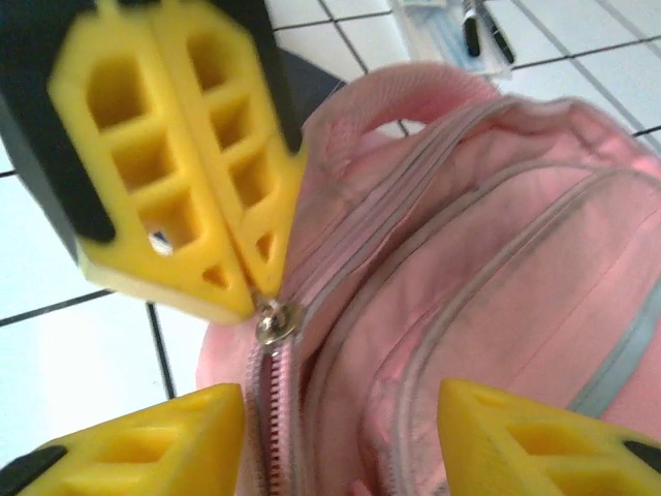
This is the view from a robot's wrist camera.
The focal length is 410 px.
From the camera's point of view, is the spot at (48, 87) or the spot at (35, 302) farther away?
the spot at (35, 302)

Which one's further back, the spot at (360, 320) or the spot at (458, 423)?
the spot at (360, 320)

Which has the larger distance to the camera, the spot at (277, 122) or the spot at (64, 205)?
the spot at (277, 122)

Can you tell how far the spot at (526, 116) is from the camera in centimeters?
about 18.8 cm

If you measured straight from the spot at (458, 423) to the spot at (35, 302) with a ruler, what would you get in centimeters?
about 22.8 cm

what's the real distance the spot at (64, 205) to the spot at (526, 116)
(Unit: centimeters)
about 19.0 cm

